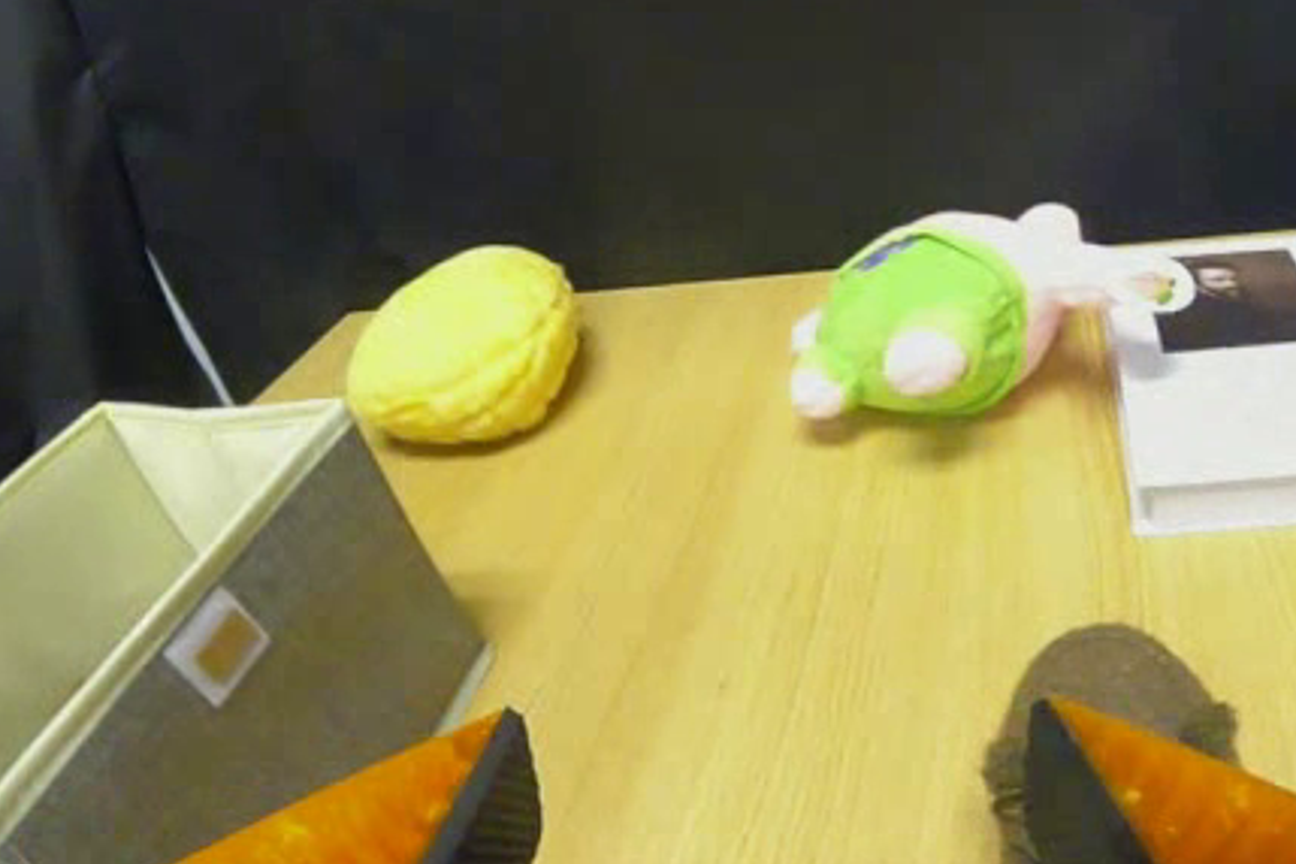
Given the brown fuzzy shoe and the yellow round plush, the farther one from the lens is the yellow round plush.
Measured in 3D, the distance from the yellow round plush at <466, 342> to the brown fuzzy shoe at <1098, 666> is 44.9 cm.
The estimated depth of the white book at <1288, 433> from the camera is 42.0 cm.
